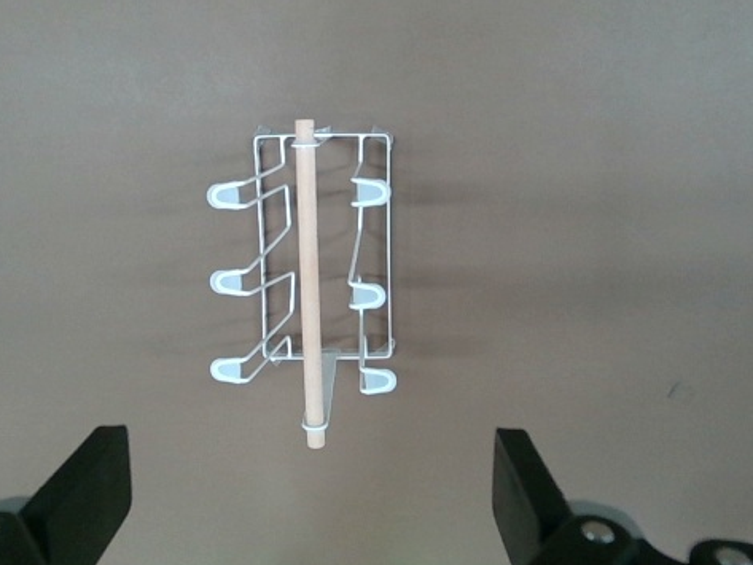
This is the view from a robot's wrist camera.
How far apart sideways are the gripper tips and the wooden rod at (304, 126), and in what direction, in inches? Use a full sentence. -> In the left-right direction, the wooden rod at (304, 126) is displaced from the claw by 0.9in left.
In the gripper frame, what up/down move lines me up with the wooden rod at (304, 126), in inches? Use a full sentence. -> The gripper's vertical error to the wooden rod at (304, 126), expressed in its own frame, is 4.4in up.
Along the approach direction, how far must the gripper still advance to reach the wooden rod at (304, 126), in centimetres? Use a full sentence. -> The remaining forward travel before the fingers are even with the wooden rod at (304, 126) is 27.7cm.
